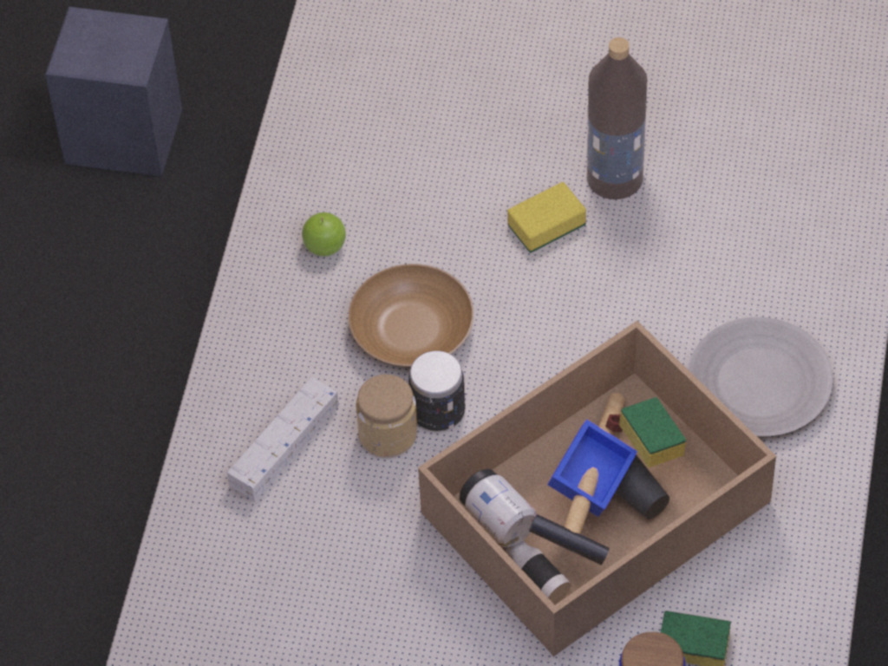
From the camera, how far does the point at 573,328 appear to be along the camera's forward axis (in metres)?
4.306

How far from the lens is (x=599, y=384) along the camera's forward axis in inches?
165.48

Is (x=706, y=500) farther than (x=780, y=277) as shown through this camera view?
No

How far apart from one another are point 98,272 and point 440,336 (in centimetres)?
122.6

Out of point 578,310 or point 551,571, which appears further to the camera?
point 578,310

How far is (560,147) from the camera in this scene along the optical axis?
4.507m

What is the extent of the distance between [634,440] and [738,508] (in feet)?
0.574

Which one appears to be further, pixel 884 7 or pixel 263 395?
pixel 884 7

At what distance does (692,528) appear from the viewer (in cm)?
400.1

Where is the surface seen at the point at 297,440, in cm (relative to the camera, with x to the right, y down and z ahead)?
(-21.2, 15.4, 416.6)

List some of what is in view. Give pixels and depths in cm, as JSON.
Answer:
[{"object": "sponge", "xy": [652, 432], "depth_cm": 404.8}, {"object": "cup", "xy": [643, 490], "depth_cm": 406.8}]

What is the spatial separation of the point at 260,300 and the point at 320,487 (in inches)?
13.75

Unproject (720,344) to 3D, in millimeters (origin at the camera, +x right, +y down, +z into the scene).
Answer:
(408, 17, 4266)

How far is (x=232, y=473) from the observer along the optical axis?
162.61 inches

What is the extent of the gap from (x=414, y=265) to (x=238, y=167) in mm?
1210

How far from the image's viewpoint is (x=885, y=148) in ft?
14.721

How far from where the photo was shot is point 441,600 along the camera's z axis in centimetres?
404.3

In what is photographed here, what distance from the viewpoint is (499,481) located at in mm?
4034
